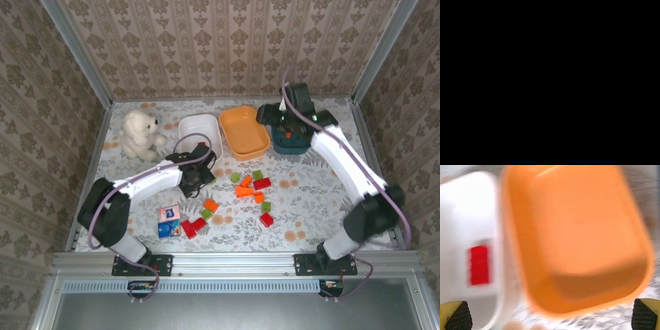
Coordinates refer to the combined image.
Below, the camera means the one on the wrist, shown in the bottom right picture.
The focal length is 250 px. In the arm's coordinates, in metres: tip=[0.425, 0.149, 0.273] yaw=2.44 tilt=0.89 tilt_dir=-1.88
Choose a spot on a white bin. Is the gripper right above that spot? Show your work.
White bin: pixel (453, 256)
Spot straight below the gripper: (636, 308)
Offset right in the image ≈ -0.306 m
Offset up in the image ≈ 0.095 m
Image right, in the arm's axes = (cos(yaw), sin(yaw)) = (cos(2.44), sin(2.44)) = (-0.764, 0.645)
Image up, in the arm's axes = (-sin(yaw), cos(yaw)) = (-0.645, -0.764)
Move = offset right × image right + offset up × image up = -0.306 × (-0.764, 0.645) + 0.095 × (-0.645, -0.764) = (0.173, -0.270) m
Goal = tip + move = (0.425, 0.149) + (0.173, -0.270) = (0.598, -0.121) m
Length of the move = √(0.173² + (-0.270)²) = 0.321 m
Lined up (within 0.02 m)? 0.321 ≥ 0.02, so no
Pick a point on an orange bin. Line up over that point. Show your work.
Orange bin: pixel (576, 218)
Spot straight below the gripper: (636, 308)
Offset right in the image ≈ -0.070 m
Offset up in the image ≈ 0.129 m
Image right, in the arm's axes = (cos(yaw), sin(yaw)) = (cos(2.44), sin(2.44)) = (-0.764, 0.645)
Image up, in the arm's axes = (-sin(yaw), cos(yaw)) = (-0.645, -0.764)
Move = offset right × image right + offset up × image up = -0.070 × (-0.764, 0.645) + 0.129 × (-0.645, -0.764) = (-0.030, -0.144) m
Goal = tip + move = (0.425, 0.149) + (-0.030, -0.144) = (0.395, 0.005) m
Length of the move = √((-0.030)² + (-0.144)²) = 0.147 m
Lined up before moving (within 0.02 m)? 0.147 ≥ 0.02, so no
